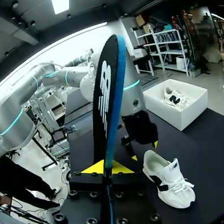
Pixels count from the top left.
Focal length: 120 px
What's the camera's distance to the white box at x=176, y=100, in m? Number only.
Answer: 0.74
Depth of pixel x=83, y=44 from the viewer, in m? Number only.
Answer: 3.97
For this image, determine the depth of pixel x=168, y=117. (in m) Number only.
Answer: 0.65
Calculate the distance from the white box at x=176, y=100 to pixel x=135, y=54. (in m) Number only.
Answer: 3.24
